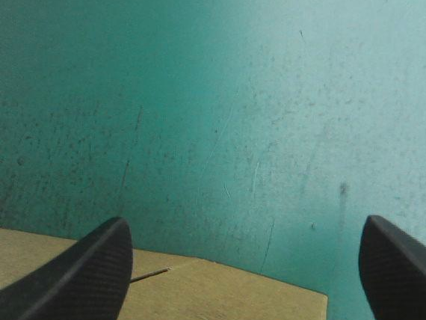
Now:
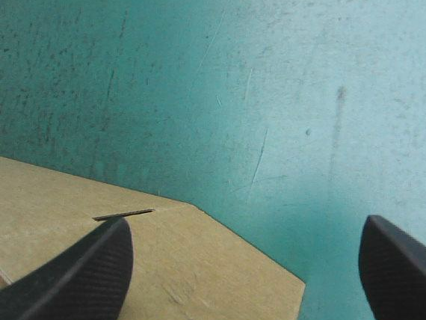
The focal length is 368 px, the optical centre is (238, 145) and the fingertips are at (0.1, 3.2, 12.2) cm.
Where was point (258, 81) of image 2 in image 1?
[265, 175]
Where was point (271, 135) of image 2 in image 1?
[278, 228]
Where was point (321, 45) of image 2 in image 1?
[323, 142]
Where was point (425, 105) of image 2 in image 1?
[424, 204]
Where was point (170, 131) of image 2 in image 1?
[180, 219]
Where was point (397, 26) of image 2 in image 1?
[394, 127]
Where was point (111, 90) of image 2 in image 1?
[126, 179]
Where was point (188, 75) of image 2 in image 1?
[199, 167]
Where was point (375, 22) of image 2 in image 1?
[373, 123]
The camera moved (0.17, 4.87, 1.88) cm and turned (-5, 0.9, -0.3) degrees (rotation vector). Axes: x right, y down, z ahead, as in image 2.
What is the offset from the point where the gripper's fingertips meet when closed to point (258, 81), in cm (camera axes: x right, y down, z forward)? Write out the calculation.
In image 1: (265, 175)
Lens distortion: small
With the camera's turn undone = (265, 175) rotated by (5, -0.9, 0.3) degrees = (259, 143)
Parallax in y = 143 - 81 = 62 px
Pixels from centre = 143 - 145 = -2 px
Depth = (focal length * move down - pixels from centre * move ahead) / parallax = (368 * 4.87 - (-2) * 1.88) / 62 = (1792.16 - (-3.76)) / 62 = 1795.92 / 62 = 29.0 cm
Right of the camera = (x - centre x) * depth / focal length = (258 - 238) * 29.0 / 368 = 1.6 cm
Down from the camera = (y - centre y) * depth / focal length = (81 - 145) * 29.0 / 368 = -5.0 cm
Offset = (right, down, depth) - fingertips = (1.6, -5.0, 29.0) - (0.1, 3.2, 12.2) = (1.5, -8.2, 16.8) cm
Would the fingertips close on that exact spot? no
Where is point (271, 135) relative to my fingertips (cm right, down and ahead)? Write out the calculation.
In image 1: (278, 228)
Lens distortion: small
With the camera's turn undone = (278, 228) rotated by (5, -0.9, 0.3) degrees = (271, 195)
Parallax in y = 195 - 135 = 60 px
Pixels from centre = 195 - 145 = 50 px
Depth = (focal length * move down - pixels from centre * move ahead) / parallax = (368 * 4.87 - 50 * 1.88) / 60 = (1792.16 - 94) / 60 = 1698.16 / 60 = 28.3 cm
Right of the camera = (x - centre x) * depth / focal length = (271 - 238) * 28.3 / 368 = 2.5 cm
Down from the camera = (y - centre y) * depth / focal length = (135 - 145) * 28.3 / 368 = -0.8 cm
Offset = (right, down, depth) - fingertips = (2.5, -0.8, 28.3) - (0.1, 3.2, 12.2) = (2.4, -4.0, 16.1) cm
Would the fingertips close on that exact spot? no
